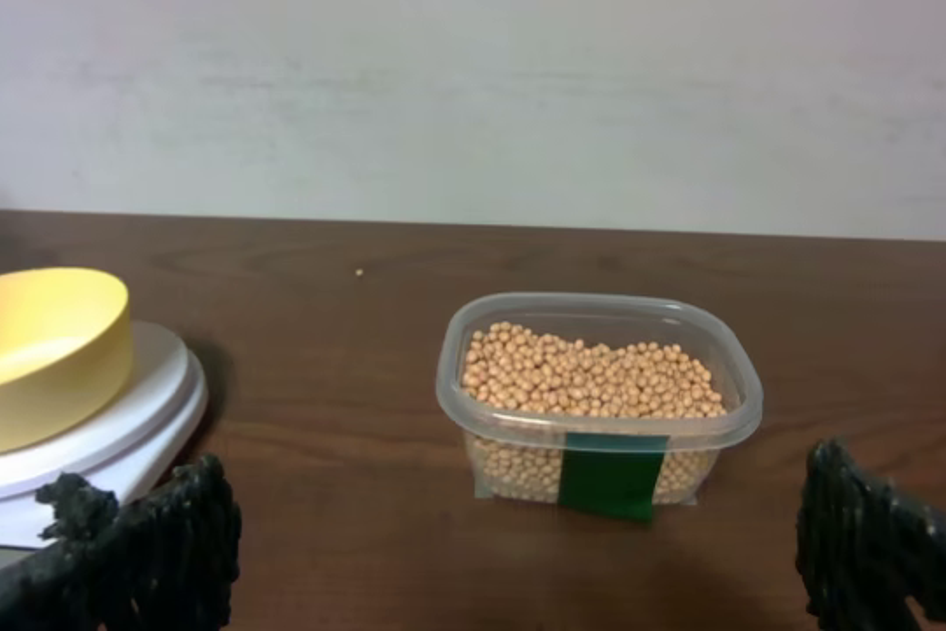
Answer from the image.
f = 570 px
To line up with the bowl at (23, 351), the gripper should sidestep left.
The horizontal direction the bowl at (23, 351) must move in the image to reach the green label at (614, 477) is right.
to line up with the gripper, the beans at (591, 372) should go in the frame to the left.
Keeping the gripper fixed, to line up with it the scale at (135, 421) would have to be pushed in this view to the right.
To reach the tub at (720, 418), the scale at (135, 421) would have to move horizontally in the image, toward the right.
